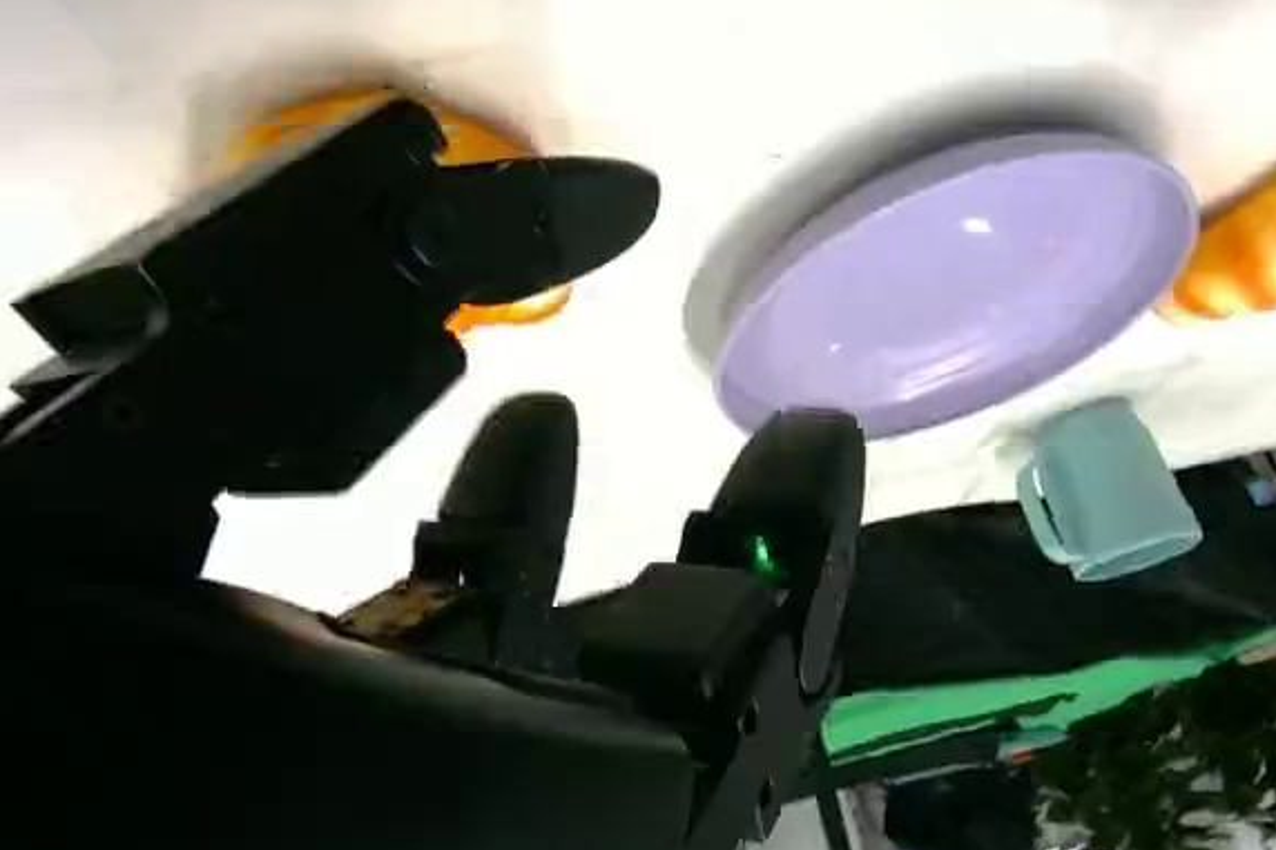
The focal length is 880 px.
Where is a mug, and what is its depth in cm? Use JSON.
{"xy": [1100, 496], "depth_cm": 51.7}
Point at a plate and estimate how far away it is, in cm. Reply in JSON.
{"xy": [955, 284], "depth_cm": 36.7}
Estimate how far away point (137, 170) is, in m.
0.227
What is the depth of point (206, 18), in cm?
19.4
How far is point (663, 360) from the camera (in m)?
0.372
